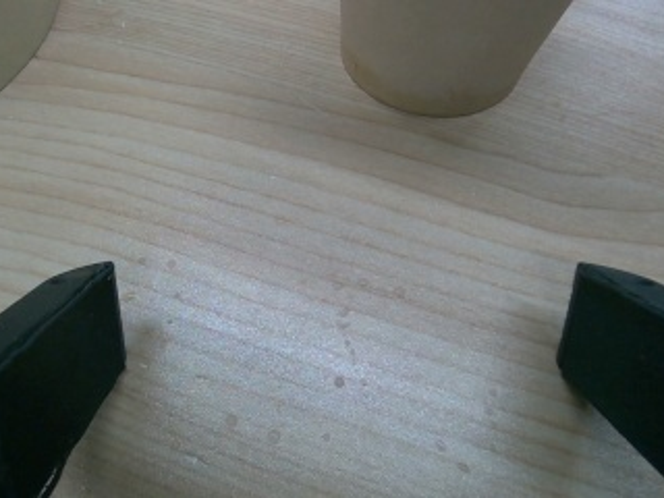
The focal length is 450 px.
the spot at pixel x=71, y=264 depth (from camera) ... 4.1 inches
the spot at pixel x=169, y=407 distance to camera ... 3.6 inches
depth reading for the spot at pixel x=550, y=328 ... 4.2 inches
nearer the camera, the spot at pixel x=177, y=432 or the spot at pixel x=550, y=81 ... The spot at pixel x=177, y=432
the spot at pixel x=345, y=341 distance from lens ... 4.0 inches
